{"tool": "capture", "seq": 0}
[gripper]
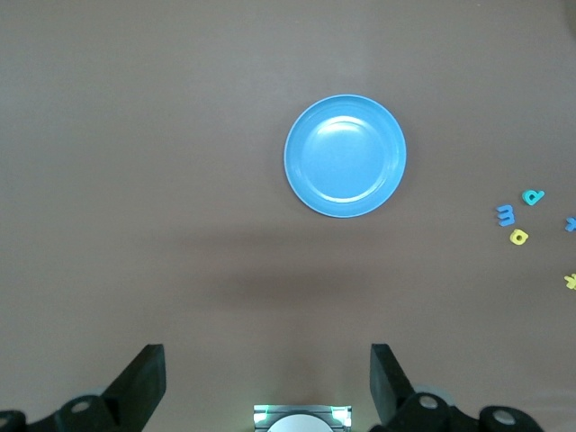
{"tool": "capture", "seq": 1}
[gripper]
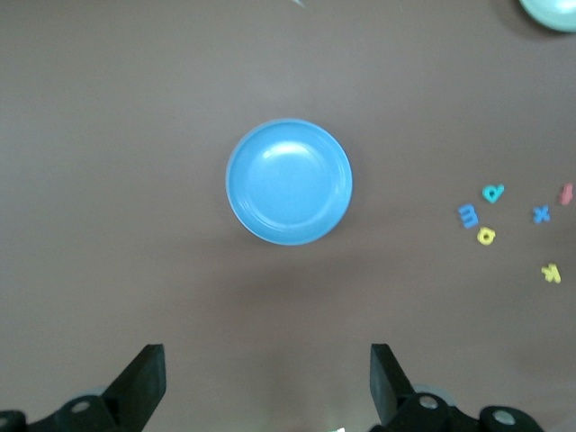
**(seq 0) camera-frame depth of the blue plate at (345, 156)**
about 58.3 cm

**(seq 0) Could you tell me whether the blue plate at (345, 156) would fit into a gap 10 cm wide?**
no

